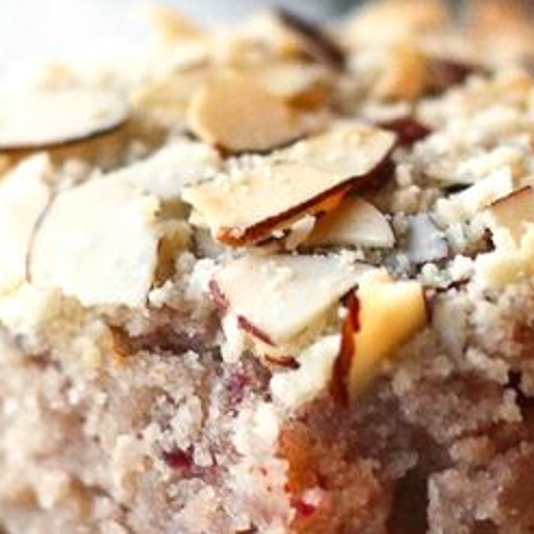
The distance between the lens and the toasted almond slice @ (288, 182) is 26.1 centimeters.
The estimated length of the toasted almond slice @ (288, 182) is 1.8 centimeters.
